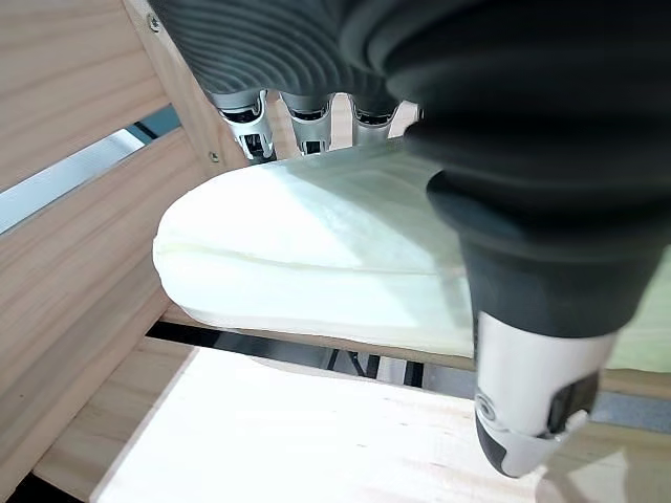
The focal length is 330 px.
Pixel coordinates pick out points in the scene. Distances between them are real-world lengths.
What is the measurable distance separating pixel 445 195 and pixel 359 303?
0.161ft

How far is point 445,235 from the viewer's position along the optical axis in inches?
3.71

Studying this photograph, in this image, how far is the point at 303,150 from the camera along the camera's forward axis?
16.1 cm

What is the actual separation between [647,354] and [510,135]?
0.084 metres

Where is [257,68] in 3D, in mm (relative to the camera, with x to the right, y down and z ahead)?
(-20, -46, 75)

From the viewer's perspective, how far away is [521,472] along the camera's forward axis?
0.084 meters

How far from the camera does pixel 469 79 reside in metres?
0.047

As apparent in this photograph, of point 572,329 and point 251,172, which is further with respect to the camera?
point 251,172

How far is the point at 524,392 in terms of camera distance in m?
0.068

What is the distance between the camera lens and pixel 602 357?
6.4 centimetres

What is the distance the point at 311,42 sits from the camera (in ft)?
0.204

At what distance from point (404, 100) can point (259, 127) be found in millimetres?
85

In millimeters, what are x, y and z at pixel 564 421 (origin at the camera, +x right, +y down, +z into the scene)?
(47, 32, 71)

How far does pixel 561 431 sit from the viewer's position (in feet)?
0.239

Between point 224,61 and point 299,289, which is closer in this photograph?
point 224,61

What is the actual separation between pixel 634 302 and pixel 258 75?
0.090 metres

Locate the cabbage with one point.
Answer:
(316,263)

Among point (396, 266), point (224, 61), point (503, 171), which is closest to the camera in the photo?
point (503, 171)
